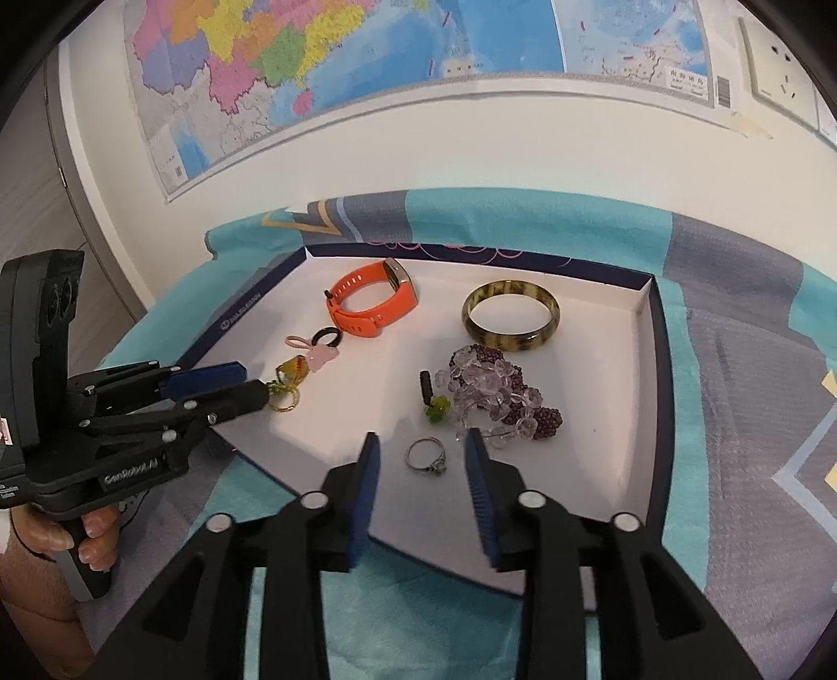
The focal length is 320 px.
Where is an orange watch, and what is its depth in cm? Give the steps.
Location: (361, 324)
Opposite edges: (334, 324), (406, 273)
Span in pixels = √((406 - 334)² + (324 - 273)²) = 88 px
Physical span ≈ 6.0 cm
Depth = focal length × physical span / span in pixels = 320 × 6.0 / 88 = 21.8 cm
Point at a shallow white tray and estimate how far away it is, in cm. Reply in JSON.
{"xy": [594, 371], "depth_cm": 15.6}
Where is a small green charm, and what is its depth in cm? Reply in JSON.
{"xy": [440, 405], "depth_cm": 14.9}
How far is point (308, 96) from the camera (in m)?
0.251
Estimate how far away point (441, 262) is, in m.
0.229
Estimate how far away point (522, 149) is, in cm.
22.7
